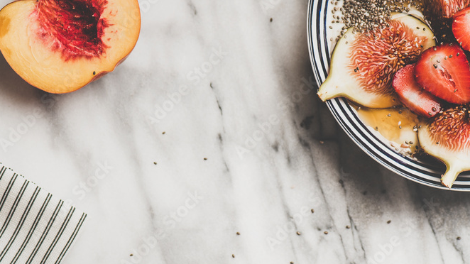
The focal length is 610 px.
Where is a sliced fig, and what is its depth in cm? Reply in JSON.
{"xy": [375, 61], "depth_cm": 25.4}
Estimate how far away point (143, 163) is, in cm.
27.2
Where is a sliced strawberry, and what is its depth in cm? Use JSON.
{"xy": [445, 74], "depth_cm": 24.6}
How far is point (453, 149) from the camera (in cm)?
24.8
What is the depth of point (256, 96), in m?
0.273
